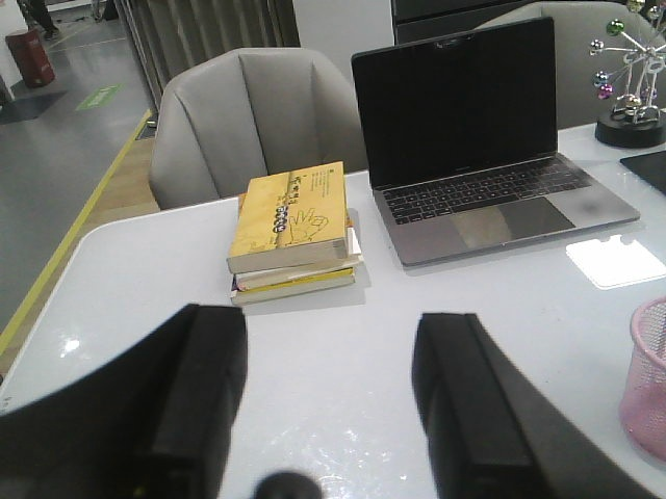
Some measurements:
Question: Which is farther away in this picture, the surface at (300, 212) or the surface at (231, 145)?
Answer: The surface at (231, 145)

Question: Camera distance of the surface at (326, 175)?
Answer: 74.0 centimeters

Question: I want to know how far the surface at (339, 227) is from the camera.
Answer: 61.2 centimeters

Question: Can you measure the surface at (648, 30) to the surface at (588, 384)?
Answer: 83.7 centimeters

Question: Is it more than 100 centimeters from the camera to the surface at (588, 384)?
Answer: No

